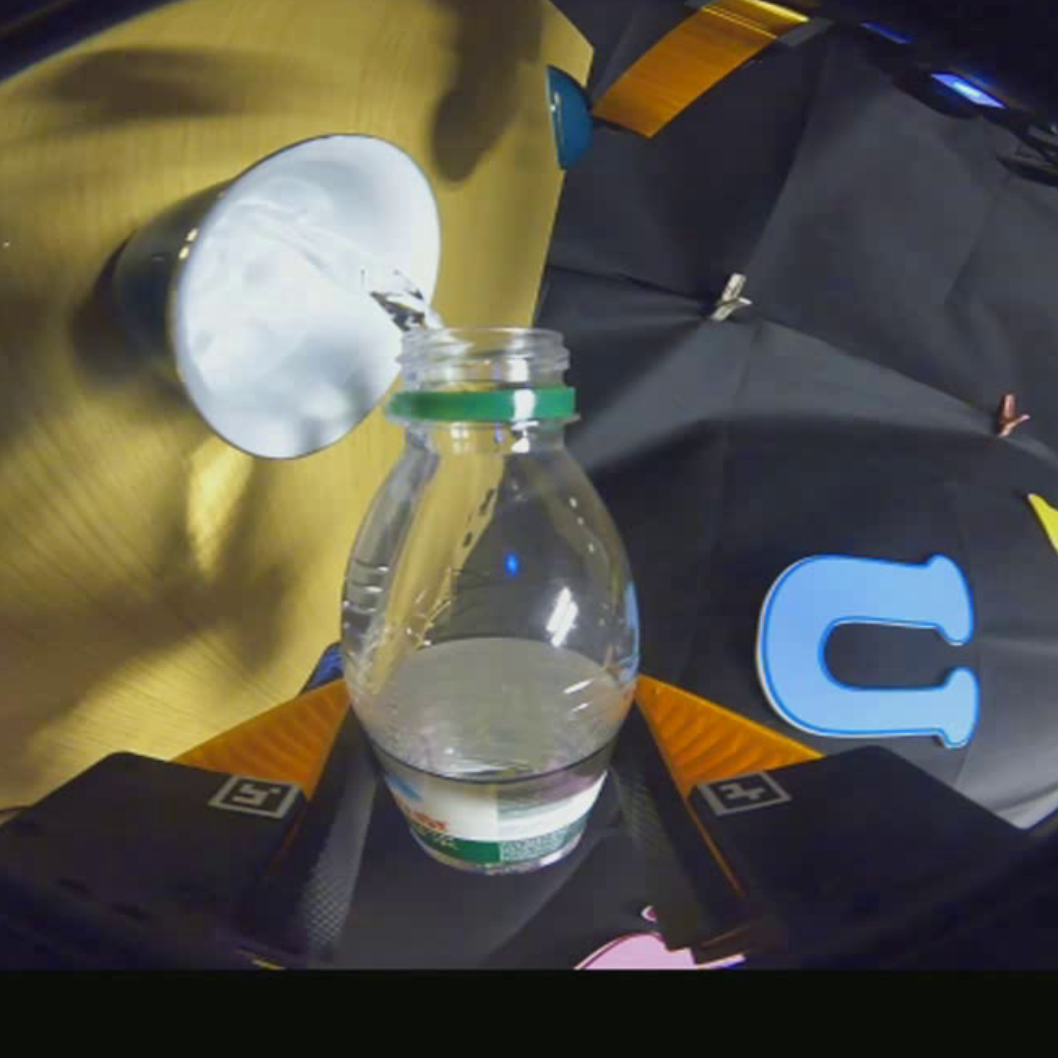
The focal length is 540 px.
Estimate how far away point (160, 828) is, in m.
0.060
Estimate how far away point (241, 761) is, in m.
0.093
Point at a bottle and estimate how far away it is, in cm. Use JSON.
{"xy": [493, 621], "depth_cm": 9.4}
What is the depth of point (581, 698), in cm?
10.0
